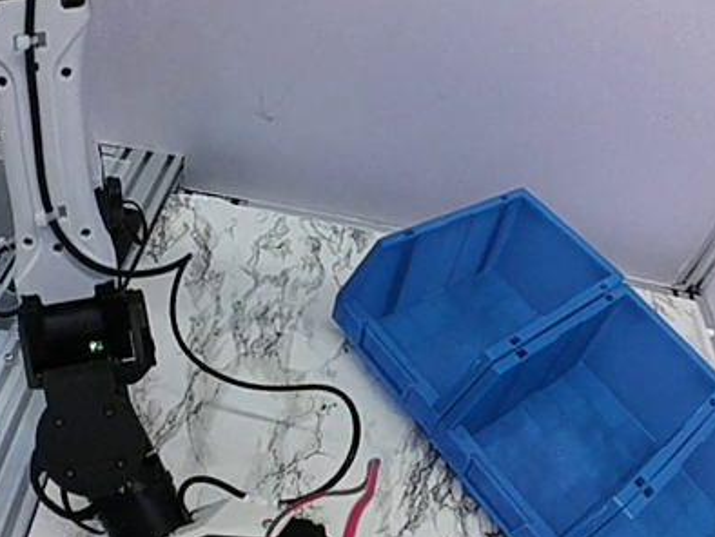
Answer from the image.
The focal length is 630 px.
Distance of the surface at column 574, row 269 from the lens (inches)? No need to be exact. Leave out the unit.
25

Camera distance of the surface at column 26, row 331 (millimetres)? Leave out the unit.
332

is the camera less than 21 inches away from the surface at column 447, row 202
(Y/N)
N

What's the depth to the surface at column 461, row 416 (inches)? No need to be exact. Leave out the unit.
19

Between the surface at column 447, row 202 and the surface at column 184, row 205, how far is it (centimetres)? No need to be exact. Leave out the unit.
33

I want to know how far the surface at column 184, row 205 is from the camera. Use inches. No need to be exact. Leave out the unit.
28

